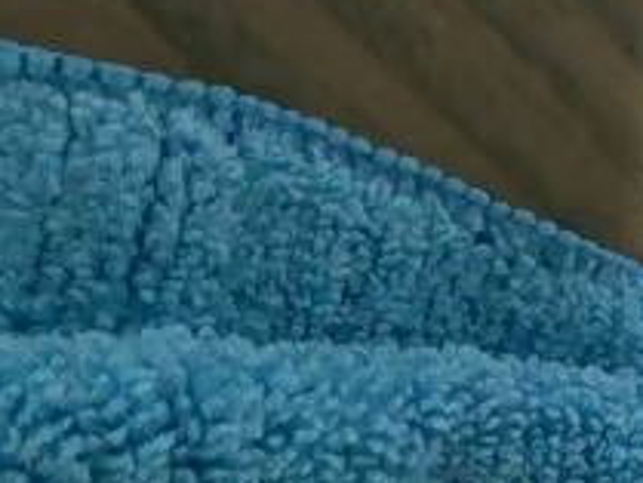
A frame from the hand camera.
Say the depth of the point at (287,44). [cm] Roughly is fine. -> 9 centimetres.
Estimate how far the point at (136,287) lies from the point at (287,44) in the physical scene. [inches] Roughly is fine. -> 1 inch.
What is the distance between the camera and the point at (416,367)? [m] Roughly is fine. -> 0.09 metres.
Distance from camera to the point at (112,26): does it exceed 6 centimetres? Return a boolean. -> True
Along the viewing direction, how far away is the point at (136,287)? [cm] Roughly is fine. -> 8 centimetres.
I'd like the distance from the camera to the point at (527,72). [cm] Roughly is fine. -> 11 centimetres.
